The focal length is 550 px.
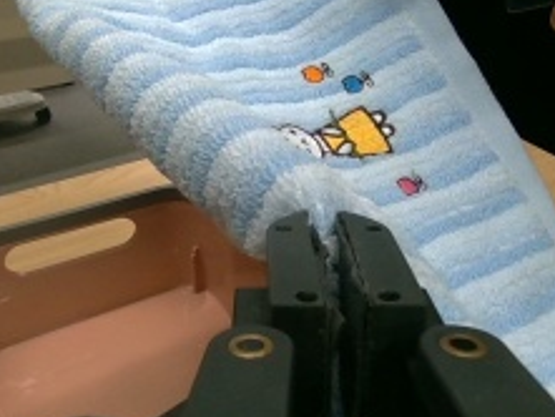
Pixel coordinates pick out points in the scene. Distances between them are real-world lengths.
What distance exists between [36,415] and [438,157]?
274 mm

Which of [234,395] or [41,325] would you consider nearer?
[234,395]

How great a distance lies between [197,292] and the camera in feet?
1.32

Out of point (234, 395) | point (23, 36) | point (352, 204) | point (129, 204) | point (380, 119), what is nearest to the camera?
point (234, 395)

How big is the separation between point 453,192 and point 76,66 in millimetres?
133

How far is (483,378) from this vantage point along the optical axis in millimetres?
63

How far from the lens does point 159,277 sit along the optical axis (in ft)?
1.30

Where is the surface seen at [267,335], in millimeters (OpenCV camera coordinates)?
(-1, 17, 72)

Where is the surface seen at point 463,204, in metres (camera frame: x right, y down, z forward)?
(0.064, -0.001, 0.188)

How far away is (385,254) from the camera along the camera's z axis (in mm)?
92

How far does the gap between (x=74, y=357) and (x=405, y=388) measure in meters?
0.32

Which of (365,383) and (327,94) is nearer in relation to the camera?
(365,383)

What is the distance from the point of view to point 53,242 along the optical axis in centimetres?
45.5

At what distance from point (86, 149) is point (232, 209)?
1718 mm

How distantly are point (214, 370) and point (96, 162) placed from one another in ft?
5.63

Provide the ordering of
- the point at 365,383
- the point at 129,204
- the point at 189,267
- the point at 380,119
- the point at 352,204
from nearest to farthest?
1. the point at 365,383
2. the point at 352,204
3. the point at 380,119
4. the point at 129,204
5. the point at 189,267

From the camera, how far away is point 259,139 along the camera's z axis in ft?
0.44

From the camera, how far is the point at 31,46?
133.5 cm

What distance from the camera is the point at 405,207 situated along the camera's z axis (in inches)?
7.26

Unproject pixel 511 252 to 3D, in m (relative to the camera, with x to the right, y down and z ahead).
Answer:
(0.079, 0.015, 0.185)

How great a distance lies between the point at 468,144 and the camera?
0.20 metres

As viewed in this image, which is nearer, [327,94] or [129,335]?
[327,94]

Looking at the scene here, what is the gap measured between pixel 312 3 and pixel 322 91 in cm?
4.3
